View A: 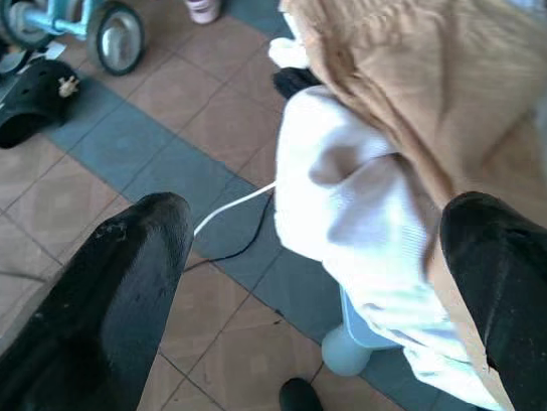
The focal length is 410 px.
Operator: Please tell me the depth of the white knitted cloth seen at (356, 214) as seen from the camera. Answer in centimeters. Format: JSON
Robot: {"answer_cm": 16.7}
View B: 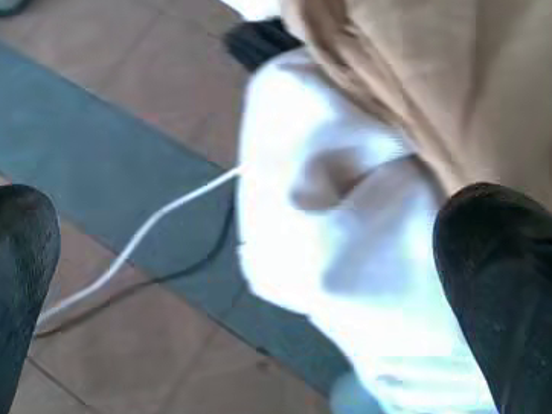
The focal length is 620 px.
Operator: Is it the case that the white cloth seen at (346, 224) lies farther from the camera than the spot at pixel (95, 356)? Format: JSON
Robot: {"answer": false}
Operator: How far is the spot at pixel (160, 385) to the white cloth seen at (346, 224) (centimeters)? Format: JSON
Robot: {"answer_cm": 71.8}
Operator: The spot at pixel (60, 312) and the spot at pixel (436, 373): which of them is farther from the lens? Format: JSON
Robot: {"answer": "spot at pixel (60, 312)"}
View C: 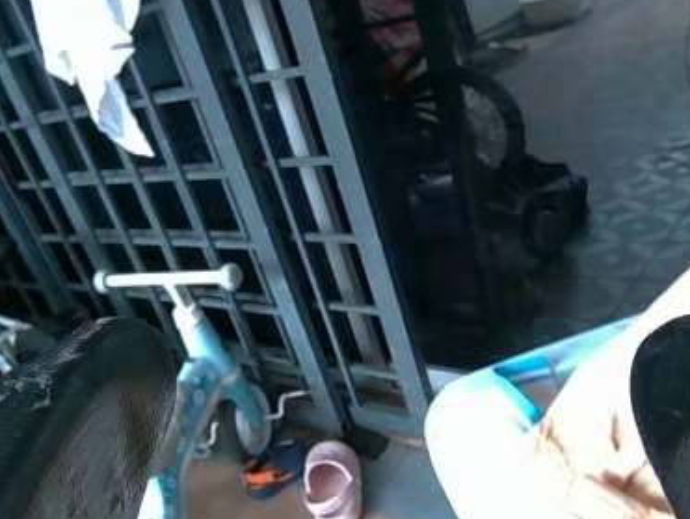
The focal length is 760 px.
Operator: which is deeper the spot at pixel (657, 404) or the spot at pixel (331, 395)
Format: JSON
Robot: {"answer": "spot at pixel (331, 395)"}
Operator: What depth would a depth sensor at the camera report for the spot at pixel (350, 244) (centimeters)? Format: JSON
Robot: {"answer_cm": 119.5}
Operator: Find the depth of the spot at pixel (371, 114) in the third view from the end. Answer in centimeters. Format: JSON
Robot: {"answer_cm": 16.6}
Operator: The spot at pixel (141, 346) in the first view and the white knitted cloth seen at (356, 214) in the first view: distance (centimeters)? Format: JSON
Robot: {"answer_cm": 11.0}
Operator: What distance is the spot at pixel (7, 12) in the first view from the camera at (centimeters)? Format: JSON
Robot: {"answer_cm": 99.2}
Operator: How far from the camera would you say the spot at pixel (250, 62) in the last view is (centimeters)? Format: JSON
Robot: {"answer_cm": 115.4}
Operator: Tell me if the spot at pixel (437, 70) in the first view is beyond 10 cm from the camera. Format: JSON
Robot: {"answer": true}
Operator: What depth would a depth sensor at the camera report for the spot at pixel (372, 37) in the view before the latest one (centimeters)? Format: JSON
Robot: {"answer_cm": 18.7}
